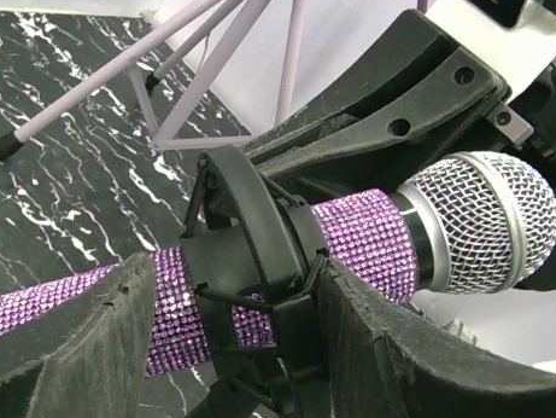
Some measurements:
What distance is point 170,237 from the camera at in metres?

0.553 m.

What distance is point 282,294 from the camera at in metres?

0.145 m.

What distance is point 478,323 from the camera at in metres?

0.826 m.

